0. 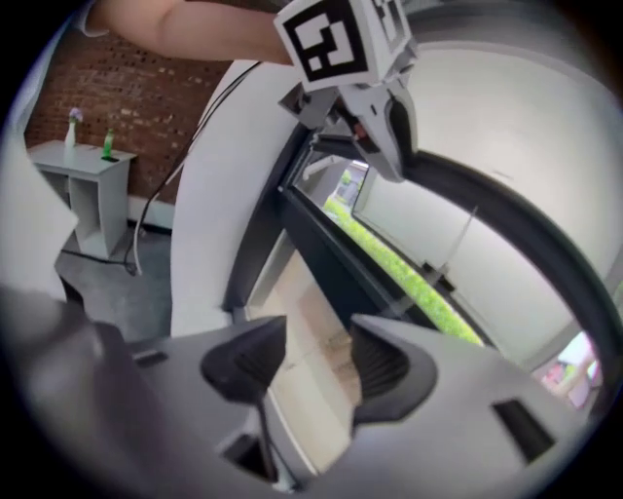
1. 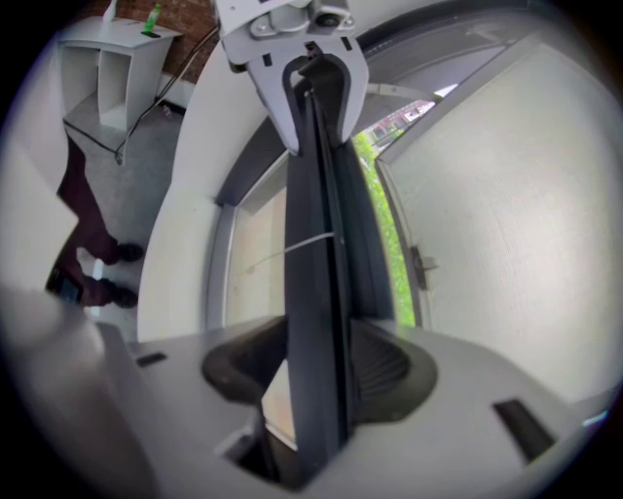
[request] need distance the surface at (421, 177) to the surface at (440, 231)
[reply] 17.3 cm
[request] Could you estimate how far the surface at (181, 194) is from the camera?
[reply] 57.9 cm
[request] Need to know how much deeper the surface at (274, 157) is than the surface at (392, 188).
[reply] 6.5 cm
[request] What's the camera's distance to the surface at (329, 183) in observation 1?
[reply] 14.4 cm
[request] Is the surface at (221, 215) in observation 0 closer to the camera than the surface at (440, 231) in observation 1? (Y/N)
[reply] N
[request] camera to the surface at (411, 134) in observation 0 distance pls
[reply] 13.0 cm
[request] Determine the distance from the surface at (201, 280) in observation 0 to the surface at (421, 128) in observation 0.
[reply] 99.3 cm
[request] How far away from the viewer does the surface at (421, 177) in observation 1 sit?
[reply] 35.7 cm
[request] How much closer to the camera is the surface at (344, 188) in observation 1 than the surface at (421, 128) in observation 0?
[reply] 18.7 cm
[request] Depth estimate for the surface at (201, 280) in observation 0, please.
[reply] 53.0 cm
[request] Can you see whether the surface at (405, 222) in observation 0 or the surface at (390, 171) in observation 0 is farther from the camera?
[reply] the surface at (405, 222) in observation 0
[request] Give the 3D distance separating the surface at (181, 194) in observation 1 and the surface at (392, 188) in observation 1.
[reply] 94.9 cm
